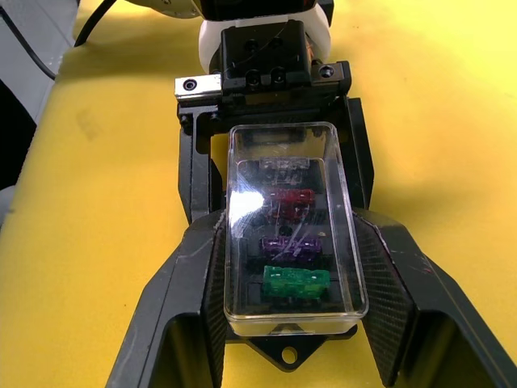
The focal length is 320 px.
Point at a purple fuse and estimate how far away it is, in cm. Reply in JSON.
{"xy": [277, 248], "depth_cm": 9.3}
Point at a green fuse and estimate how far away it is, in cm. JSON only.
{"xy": [283, 282], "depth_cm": 8.3}
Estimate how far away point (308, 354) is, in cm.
10.1
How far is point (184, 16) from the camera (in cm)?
20.9
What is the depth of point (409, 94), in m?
0.176
